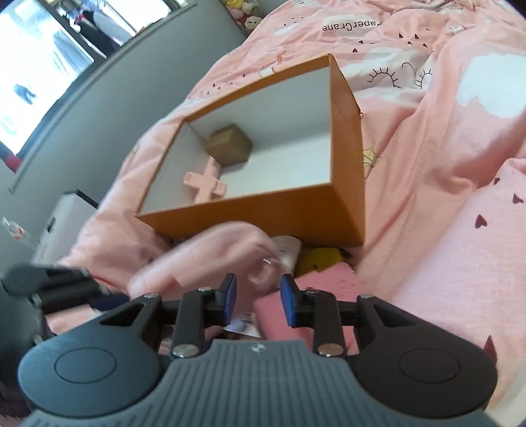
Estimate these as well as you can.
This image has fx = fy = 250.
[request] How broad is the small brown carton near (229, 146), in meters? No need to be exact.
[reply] approximately 0.07 m
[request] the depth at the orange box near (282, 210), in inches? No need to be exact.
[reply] approximately 9 in
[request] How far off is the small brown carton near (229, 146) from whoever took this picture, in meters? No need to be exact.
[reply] approximately 0.41 m
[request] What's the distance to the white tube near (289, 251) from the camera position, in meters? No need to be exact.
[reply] approximately 0.26 m
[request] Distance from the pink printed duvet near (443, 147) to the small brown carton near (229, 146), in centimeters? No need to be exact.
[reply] approximately 33 cm
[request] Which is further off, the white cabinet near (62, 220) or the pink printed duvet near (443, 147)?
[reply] the white cabinet
